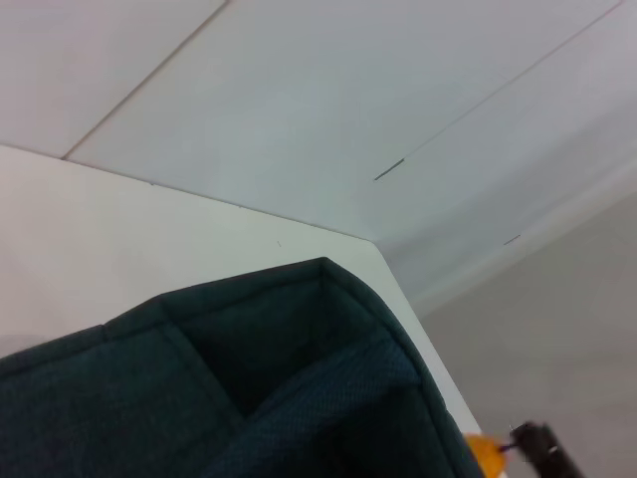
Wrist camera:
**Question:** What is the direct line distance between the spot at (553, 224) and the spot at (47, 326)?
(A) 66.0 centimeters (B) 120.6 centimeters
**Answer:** (B)

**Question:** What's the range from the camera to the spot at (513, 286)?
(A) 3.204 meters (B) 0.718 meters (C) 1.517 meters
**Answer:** (C)

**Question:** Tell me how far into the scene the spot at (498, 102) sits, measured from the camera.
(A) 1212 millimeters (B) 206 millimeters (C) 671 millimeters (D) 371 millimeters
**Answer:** (C)

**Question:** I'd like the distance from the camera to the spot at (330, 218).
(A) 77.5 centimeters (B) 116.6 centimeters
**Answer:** (A)

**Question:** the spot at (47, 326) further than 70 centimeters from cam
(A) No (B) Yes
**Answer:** (A)

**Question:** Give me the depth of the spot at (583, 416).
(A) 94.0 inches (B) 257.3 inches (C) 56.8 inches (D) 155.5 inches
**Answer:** (C)

